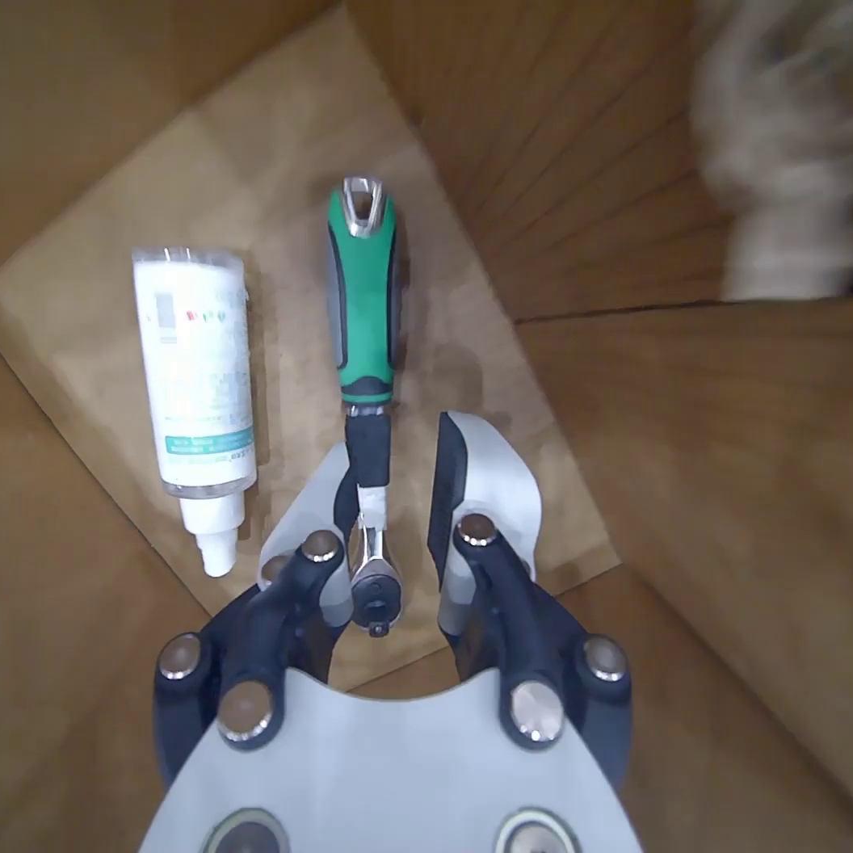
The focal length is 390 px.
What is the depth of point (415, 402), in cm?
19.0
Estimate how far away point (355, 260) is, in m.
0.140
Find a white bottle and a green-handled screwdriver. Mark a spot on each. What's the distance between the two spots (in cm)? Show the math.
White bottle: at (191, 297), depth ≈ 13.7 cm
Green-handled screwdriver: at (363, 220), depth ≈ 13.6 cm
Difference in the image plane ≈ 6.7 cm
Depth difference = 13.7 - 13.6 = 0.1 cm
Straight-line distance = √(difference in the image plane² + depth difference²) = √(6.7² + 0.1²) = 6.7 cm
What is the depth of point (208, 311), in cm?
13.9
